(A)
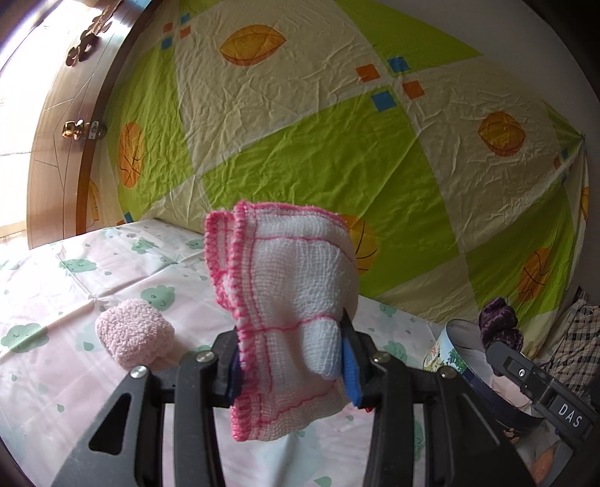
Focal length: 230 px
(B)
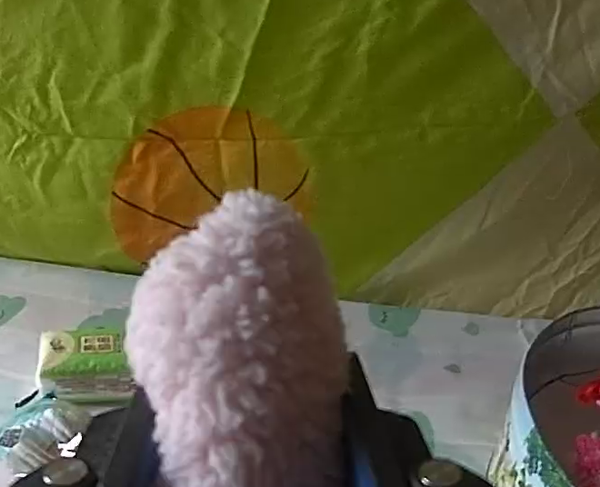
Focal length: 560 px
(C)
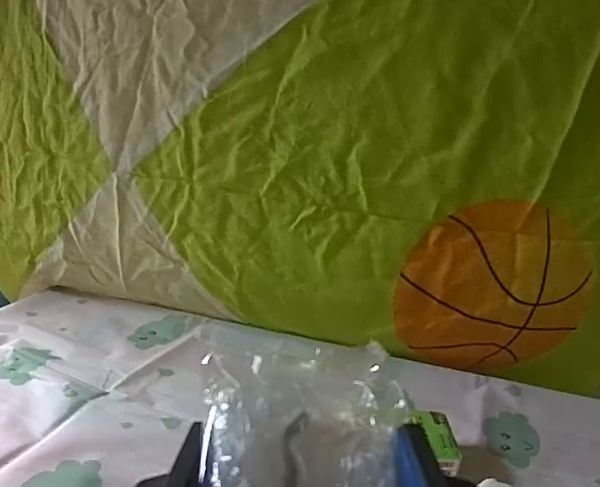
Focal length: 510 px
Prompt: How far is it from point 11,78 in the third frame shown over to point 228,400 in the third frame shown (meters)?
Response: I'd say 0.477m.

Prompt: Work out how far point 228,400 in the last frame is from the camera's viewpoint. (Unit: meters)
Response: I'd say 0.112m.

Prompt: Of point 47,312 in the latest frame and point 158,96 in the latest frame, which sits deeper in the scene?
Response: The farther one is point 47,312 in the latest frame.

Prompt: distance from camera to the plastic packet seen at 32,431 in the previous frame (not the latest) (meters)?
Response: It's about 0.225m away.

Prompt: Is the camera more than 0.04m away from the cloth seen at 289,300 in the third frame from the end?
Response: yes

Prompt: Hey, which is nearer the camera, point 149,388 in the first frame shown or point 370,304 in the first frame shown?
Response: The nearer one is point 149,388 in the first frame shown.

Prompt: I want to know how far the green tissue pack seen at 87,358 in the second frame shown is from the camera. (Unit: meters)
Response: The green tissue pack seen at 87,358 in the second frame shown sits about 0.297m away.

